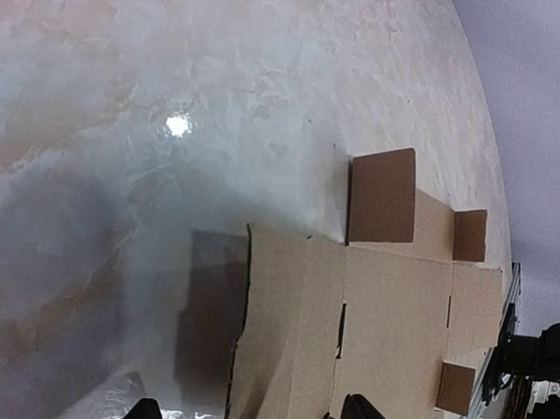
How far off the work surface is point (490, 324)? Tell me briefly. Its height is 0.025 metres.
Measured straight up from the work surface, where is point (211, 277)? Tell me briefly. Its height is 0.000 metres.
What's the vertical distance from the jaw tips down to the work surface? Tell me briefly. The drop is 0.039 metres.
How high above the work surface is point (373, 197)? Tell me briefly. Its height is 0.015 metres.
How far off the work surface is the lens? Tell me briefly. The camera is at 0.113 metres.
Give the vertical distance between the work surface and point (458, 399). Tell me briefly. Its height is 0.024 metres.
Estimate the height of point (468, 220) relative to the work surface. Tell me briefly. Its height is 0.018 metres.
